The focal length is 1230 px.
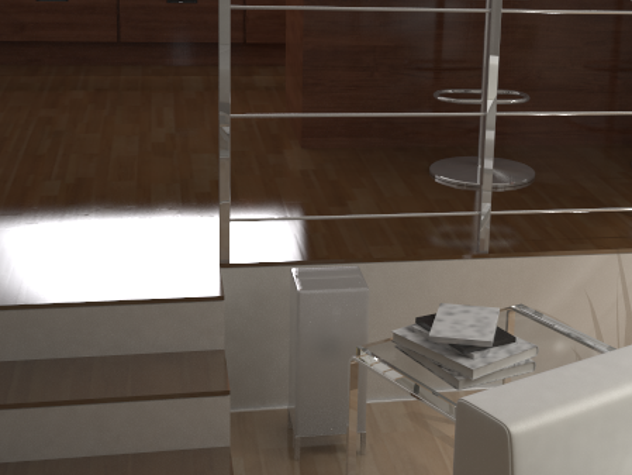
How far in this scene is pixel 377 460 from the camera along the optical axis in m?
3.39

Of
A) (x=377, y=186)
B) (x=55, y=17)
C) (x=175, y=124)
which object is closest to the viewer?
(x=377, y=186)

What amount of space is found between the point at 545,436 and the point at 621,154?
8.66 ft

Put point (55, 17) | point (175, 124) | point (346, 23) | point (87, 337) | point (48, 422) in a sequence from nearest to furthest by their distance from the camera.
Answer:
point (48, 422) < point (87, 337) < point (346, 23) < point (175, 124) < point (55, 17)

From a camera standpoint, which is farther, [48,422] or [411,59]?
[411,59]

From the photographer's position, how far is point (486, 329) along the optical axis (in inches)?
117

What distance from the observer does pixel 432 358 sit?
2963mm

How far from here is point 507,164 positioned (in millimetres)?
4527

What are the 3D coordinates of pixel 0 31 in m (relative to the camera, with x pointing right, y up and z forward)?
(-1.52, 1.00, 6.16)

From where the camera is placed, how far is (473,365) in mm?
2867

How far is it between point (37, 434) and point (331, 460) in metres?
0.78

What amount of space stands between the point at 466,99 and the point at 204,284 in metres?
1.44

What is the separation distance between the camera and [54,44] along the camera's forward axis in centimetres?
624

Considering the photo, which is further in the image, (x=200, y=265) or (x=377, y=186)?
(x=377, y=186)

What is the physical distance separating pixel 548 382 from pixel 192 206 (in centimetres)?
182

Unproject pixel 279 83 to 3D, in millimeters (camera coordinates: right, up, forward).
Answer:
(-173, 740, 5960)

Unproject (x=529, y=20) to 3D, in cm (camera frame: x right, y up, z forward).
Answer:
(83, 85, 473)

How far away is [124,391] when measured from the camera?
3.11m

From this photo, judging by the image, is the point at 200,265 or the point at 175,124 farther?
the point at 175,124

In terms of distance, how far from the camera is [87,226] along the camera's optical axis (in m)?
3.84

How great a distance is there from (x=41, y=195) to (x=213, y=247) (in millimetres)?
777

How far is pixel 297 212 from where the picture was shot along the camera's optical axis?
4.00m

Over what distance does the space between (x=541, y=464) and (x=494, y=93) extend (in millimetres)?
1414
